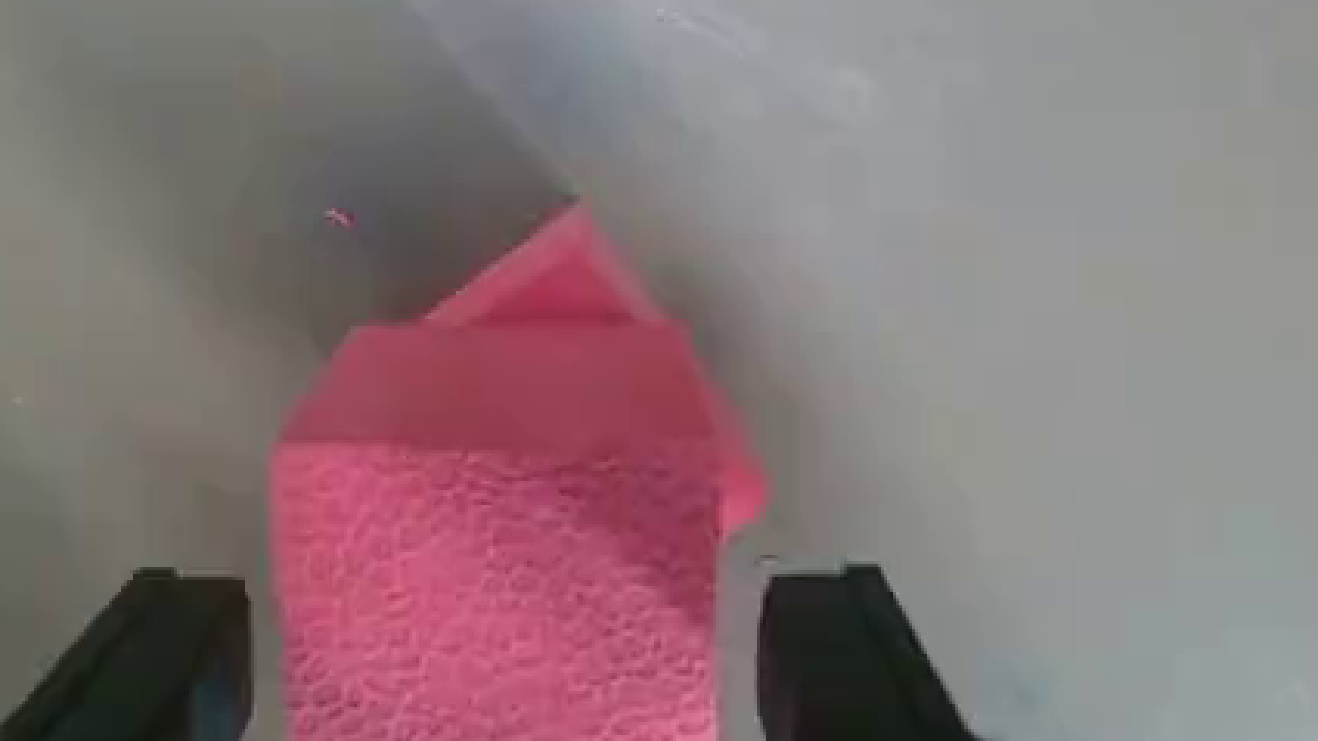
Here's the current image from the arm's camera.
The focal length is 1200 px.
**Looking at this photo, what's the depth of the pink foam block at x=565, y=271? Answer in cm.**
22.5 cm

